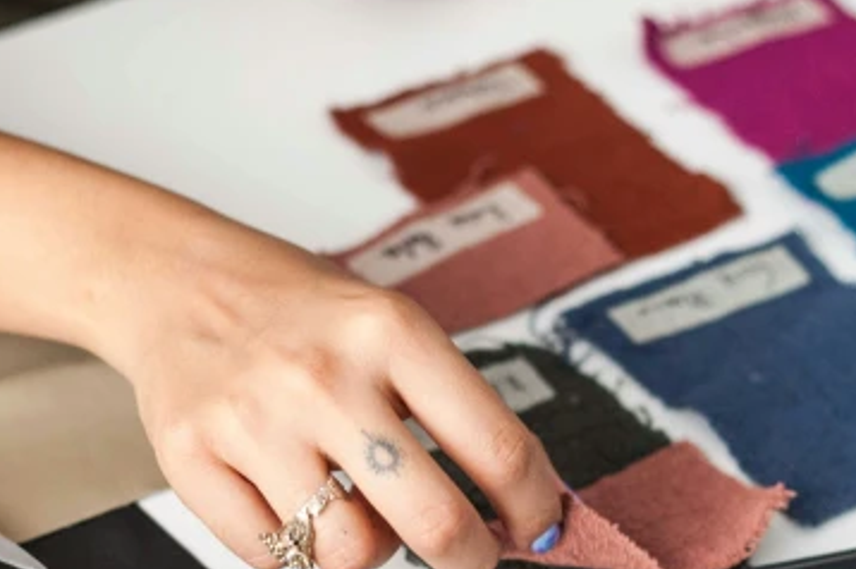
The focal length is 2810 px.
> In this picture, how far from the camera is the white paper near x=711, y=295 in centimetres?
Its depth is about 102.0 cm.
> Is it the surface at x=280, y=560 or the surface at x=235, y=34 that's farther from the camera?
The surface at x=235, y=34 is more distant.
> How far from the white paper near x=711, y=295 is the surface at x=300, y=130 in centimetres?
About 18.2 cm apart.
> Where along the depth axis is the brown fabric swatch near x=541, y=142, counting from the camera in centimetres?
It's roughly 108.5 cm from the lens.
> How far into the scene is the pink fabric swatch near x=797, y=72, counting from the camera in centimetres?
The pink fabric swatch near x=797, y=72 sits about 112.2 cm away.
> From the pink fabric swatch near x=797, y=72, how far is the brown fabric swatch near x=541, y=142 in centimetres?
The distance is about 11.4 cm.
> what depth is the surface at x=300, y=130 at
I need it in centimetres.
Maybe 109.3 cm.
